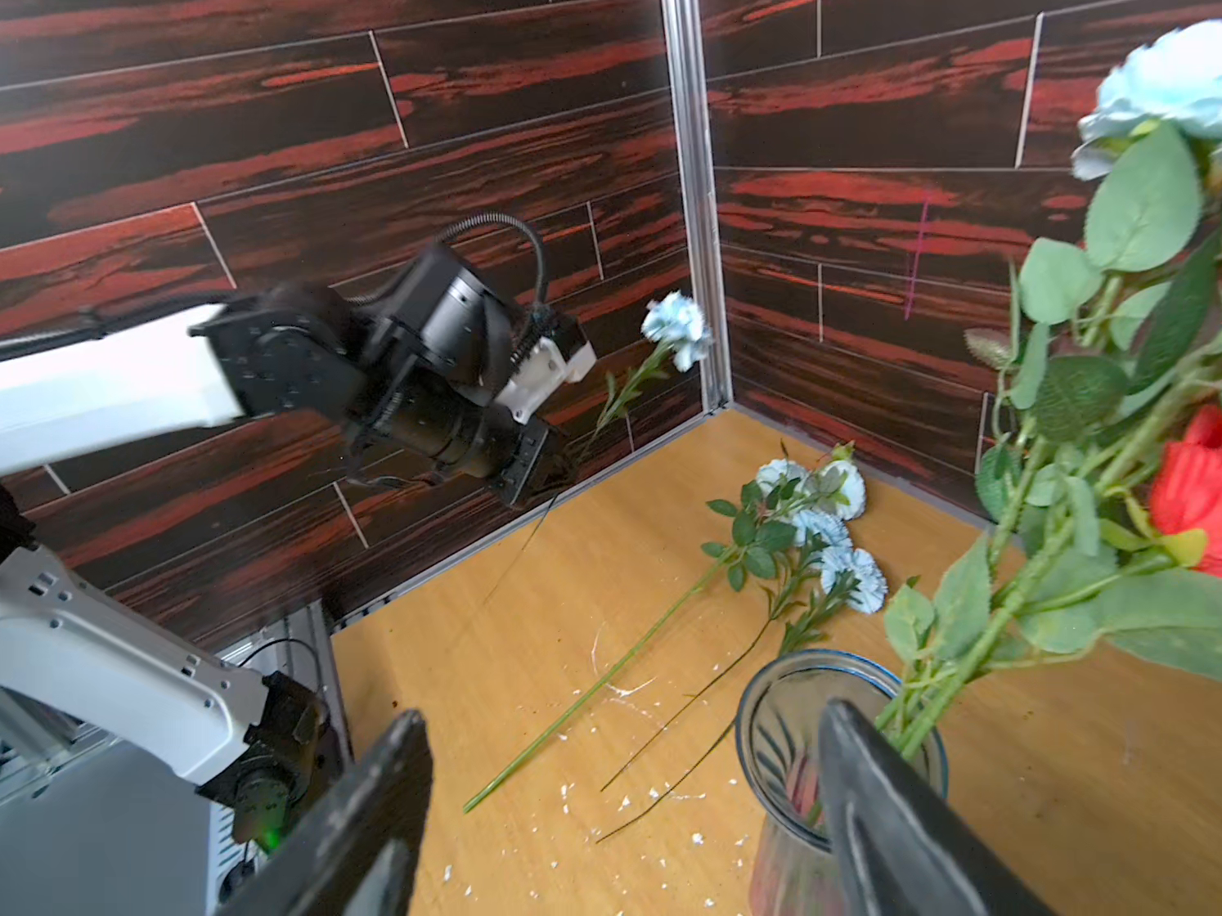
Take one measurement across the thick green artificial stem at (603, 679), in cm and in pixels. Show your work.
Real size ~ 38.5 cm
Edge pixels: (466, 812), (734, 553)
Size in pixels = sqrt((734 - 466)**2 + (812 - 553)**2) = 373 px
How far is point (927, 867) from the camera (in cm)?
6.3
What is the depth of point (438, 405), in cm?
34.9
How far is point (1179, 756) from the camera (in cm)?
43.4
